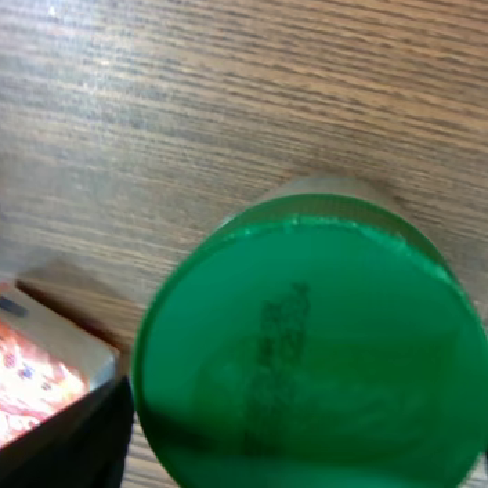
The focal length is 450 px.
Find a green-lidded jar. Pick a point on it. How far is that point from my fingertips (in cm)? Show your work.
Where the fingertips would meet: pixel (305, 402), depth: about 9.5 cm
Green-lidded jar: pixel (315, 372), depth: about 7.3 cm
Ahead = object depth - fingertip depth = 7.3 - 9.5 = -2.2 cm
Right of the fingertips: about 0.2 cm
Down from the fingertips: about -1.3 cm
Straight-line distance = sqrt(ahead^2 + right^2 + down^2) = sqrt((-2.2)^2 + 0.2^2 + (-1.3)^2) = 2.6 cm
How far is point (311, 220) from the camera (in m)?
0.068
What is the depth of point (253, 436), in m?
0.077
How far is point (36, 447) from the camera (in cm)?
6.4
